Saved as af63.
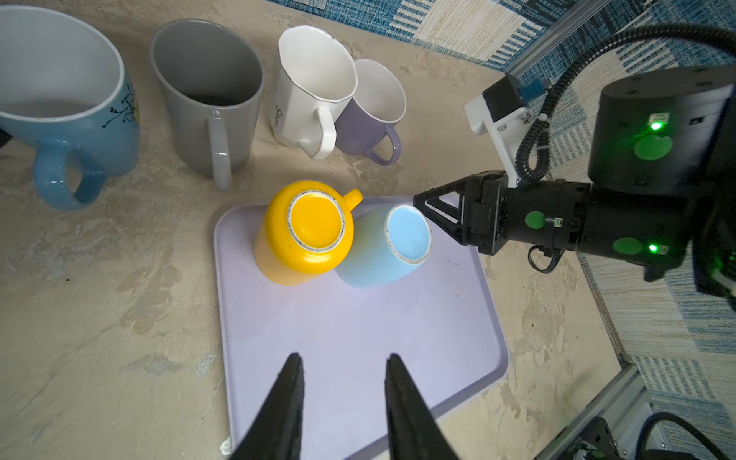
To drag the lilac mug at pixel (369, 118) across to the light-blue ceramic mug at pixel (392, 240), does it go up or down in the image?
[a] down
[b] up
a
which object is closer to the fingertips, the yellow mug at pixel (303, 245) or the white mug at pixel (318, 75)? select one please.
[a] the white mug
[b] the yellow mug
b
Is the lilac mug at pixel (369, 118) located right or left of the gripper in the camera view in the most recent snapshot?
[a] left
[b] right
b
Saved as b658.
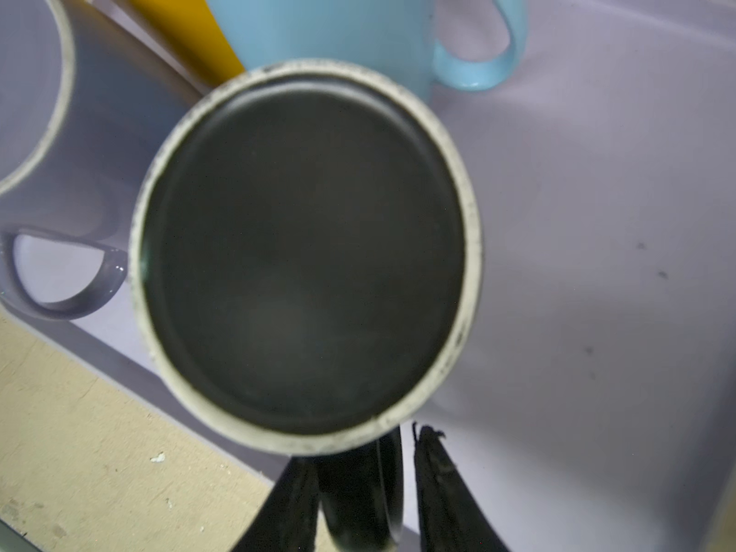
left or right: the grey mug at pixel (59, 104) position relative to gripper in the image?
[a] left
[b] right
a
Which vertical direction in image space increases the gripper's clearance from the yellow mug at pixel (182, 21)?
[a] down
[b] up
a
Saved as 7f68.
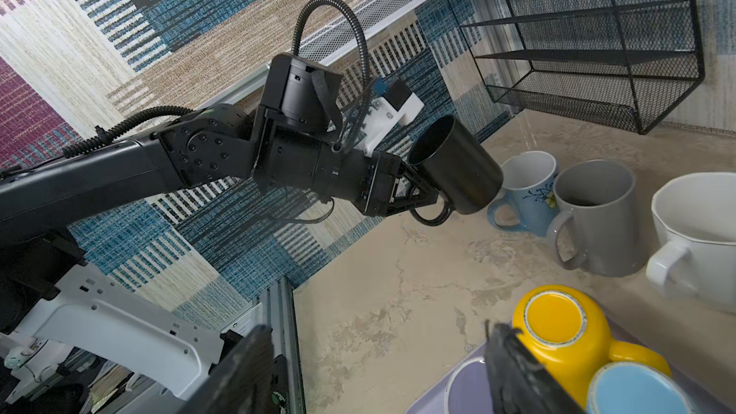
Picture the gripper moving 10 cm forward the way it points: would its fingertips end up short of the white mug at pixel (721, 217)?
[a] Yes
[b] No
a
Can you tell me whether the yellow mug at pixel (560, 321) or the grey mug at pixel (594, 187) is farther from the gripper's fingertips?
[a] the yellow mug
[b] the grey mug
b
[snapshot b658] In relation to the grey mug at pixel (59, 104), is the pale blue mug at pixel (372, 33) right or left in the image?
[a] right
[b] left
a
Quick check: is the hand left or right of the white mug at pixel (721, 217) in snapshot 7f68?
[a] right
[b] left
b
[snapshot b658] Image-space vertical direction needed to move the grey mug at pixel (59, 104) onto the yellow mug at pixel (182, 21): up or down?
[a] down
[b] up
b
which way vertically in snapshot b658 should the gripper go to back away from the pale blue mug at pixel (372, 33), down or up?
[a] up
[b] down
b
